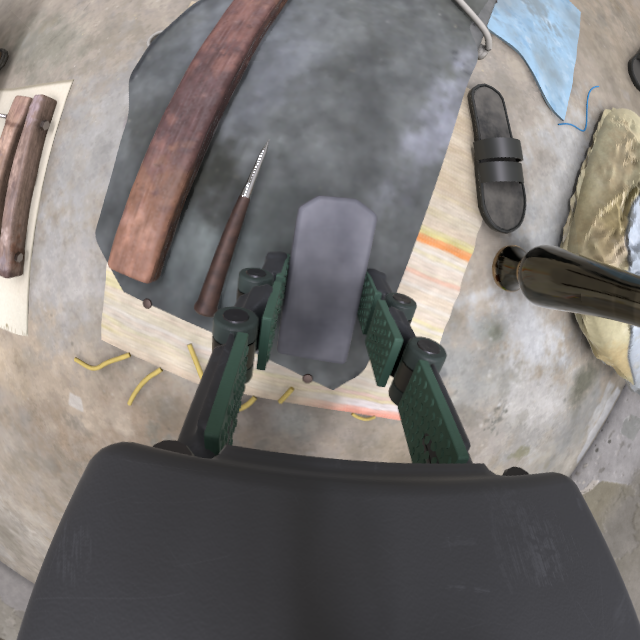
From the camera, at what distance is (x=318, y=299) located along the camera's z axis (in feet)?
0.573

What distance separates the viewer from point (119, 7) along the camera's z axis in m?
0.321

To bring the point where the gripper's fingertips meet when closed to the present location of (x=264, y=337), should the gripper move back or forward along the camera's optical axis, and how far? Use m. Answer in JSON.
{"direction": "back", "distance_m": 0.050}

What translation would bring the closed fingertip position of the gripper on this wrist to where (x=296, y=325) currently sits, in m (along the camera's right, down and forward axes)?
(-0.015, 0.015, 0.008)

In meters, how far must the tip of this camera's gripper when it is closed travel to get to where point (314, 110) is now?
0.130

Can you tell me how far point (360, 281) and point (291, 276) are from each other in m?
0.036

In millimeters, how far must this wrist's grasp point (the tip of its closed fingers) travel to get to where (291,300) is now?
18

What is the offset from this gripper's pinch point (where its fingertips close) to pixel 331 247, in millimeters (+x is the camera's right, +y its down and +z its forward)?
(4, -25, -2)

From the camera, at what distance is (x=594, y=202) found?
1.296 ft

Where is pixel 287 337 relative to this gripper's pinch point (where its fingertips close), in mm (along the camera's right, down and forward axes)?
(-20, 22, 9)

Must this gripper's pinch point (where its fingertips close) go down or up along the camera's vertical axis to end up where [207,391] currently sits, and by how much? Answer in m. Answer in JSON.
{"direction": "down", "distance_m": 0.032}

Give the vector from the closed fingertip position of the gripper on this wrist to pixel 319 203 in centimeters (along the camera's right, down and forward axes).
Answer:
(-0.3, -4.7, -0.8)

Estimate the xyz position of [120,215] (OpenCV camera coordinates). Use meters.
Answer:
(-0.143, -0.075, 0.201)

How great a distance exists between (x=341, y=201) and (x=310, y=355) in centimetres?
8.4

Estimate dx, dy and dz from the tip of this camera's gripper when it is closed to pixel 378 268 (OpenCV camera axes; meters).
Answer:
(0.038, -0.023, 0.054)

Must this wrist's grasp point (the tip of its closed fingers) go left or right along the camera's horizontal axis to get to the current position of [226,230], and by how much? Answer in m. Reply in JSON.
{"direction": "left", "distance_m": 0.062}

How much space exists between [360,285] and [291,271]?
3.7 centimetres

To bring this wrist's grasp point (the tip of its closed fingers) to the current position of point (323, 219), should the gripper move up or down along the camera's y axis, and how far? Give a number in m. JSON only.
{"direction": "up", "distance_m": 0.039}

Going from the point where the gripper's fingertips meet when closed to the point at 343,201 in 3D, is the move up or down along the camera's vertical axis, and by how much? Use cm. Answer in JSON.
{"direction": "up", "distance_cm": 4.8}

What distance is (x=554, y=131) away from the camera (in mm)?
429
